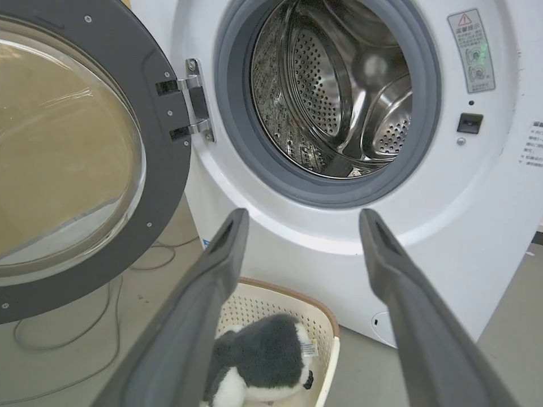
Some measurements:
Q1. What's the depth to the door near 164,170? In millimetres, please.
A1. I'd estimate 479 millimetres.

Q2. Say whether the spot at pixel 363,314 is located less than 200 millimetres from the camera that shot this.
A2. No

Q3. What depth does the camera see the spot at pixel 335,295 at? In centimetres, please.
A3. Depth: 54.5 centimetres.

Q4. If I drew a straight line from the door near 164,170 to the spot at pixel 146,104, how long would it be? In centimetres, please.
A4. The distance is about 10.7 centimetres.

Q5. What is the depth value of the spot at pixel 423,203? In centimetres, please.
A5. Roughly 36.5 centimetres.

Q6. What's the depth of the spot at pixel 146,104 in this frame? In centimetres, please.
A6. Its depth is about 42.6 centimetres.

